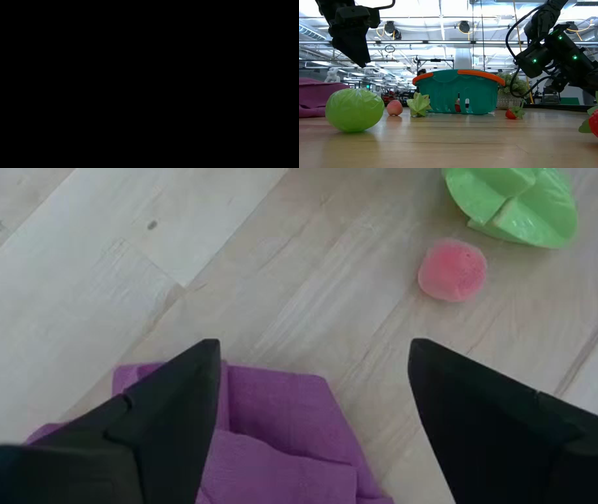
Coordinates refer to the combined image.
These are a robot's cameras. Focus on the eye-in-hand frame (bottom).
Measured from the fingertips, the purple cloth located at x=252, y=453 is 7.2cm away.
